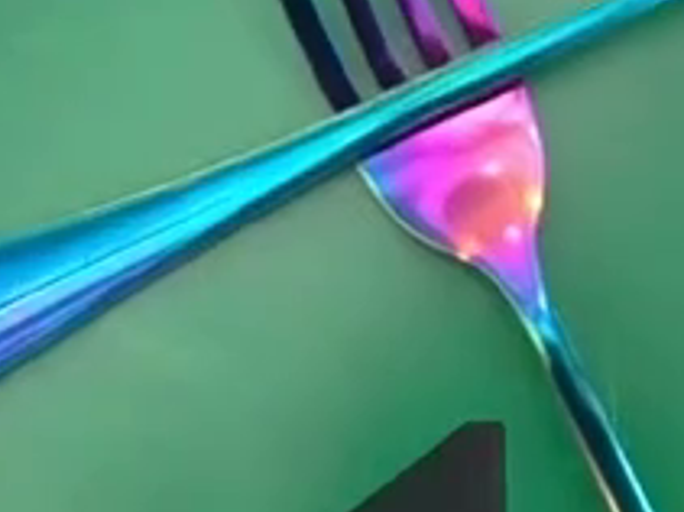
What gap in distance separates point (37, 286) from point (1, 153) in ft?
0.06

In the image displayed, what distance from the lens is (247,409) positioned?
0.14 meters

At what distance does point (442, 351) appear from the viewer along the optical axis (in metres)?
0.14

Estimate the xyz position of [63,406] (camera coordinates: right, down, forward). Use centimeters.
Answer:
(-3.4, 1.9, 14.1)

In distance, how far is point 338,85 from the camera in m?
0.14

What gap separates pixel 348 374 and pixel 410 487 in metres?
0.05

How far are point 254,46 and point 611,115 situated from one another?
0.154 feet

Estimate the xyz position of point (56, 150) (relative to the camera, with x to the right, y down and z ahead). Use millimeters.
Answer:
(-35, -13, 143)

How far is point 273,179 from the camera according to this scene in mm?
137

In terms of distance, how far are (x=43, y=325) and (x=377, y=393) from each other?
4.2 cm

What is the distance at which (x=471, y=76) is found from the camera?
0.13 meters

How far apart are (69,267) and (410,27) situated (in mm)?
52

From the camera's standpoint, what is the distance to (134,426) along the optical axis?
13.9cm

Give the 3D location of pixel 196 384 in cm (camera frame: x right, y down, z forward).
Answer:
(-1.8, 1.6, 13.9)

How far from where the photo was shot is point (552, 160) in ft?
0.44

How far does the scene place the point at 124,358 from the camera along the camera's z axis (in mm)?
140

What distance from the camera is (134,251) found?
0.14m

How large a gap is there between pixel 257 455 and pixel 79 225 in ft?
0.12
